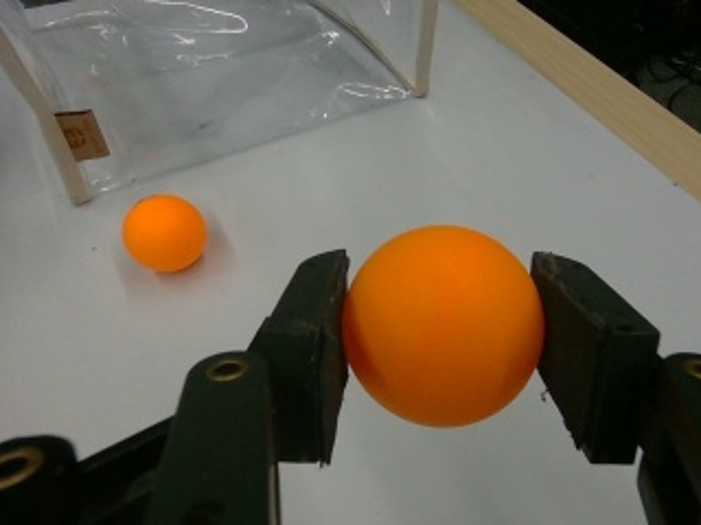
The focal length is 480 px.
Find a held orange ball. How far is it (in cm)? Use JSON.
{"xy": [443, 324], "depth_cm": 8.2}
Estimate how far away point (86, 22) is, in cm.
38.3
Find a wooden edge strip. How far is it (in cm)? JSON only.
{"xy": [693, 154], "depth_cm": 37.8}
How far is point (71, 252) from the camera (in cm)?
25.9
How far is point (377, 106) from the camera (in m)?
0.354
